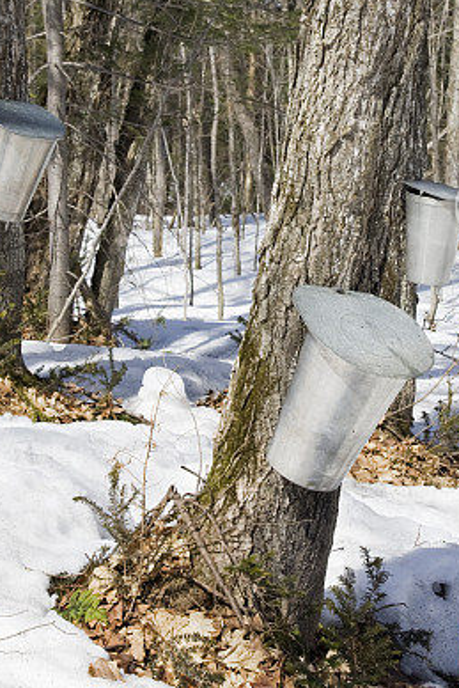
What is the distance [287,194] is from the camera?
2.50m

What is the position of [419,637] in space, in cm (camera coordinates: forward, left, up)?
(298, -56, -85)

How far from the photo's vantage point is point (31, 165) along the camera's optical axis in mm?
3620

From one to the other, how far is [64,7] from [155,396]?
14.0 feet

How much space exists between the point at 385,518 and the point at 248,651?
1309 mm

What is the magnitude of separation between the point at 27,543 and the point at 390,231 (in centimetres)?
143

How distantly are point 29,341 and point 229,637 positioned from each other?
3.98 metres

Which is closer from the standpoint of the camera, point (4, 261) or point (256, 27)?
point (4, 261)

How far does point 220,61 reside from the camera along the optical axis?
1281 cm

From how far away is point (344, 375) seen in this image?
2110 millimetres

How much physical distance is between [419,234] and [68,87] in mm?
4195

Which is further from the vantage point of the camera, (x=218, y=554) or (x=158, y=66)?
(x=158, y=66)

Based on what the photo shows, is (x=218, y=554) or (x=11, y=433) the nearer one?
(x=218, y=554)

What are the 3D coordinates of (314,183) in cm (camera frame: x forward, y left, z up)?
(245, -22, 41)

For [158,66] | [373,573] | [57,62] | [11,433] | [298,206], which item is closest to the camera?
[298,206]

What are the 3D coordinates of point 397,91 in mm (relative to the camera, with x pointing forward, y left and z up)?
(2432, -438, 655)

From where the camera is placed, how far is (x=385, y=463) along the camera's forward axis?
4425 millimetres

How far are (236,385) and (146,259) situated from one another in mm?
14412

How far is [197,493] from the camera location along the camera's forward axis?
2.76 metres

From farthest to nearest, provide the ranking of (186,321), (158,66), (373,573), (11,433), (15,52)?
(186,321)
(158,66)
(15,52)
(11,433)
(373,573)

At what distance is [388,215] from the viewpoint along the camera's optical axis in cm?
253

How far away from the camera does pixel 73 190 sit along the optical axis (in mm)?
7209

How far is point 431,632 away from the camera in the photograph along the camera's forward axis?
10.0 feet
